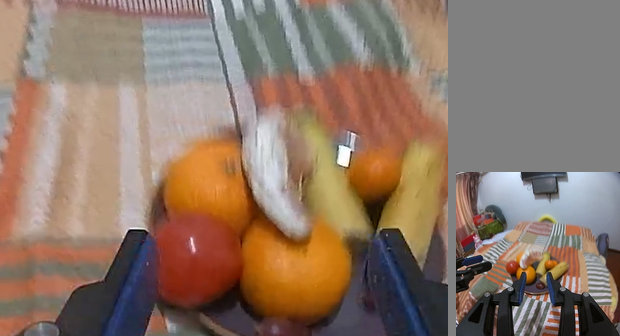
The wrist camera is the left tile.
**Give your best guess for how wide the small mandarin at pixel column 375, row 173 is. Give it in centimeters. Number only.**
3

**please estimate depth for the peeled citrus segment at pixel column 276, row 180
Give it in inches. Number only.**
10

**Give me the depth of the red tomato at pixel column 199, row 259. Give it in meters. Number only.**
0.23

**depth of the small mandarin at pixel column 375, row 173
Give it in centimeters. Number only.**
31

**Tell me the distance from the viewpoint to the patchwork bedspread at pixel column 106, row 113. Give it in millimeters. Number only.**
400

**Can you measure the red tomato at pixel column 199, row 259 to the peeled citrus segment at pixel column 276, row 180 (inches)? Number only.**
2

